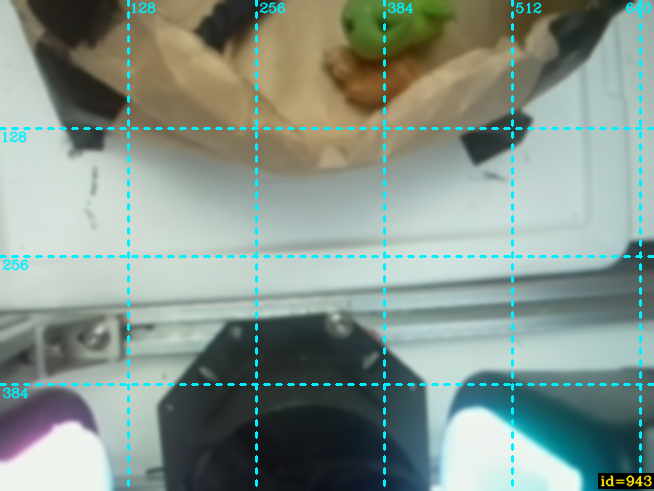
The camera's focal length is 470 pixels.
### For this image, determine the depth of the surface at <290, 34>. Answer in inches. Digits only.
10.9

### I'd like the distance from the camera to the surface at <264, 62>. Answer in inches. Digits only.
10.7

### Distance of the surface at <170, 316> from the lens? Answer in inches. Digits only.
11.0

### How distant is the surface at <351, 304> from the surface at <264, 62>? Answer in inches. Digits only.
6.1

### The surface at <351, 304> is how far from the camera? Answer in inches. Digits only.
11.5

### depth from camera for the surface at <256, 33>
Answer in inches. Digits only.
10.7

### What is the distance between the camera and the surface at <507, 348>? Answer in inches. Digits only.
12.0

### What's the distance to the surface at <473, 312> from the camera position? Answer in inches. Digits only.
11.9

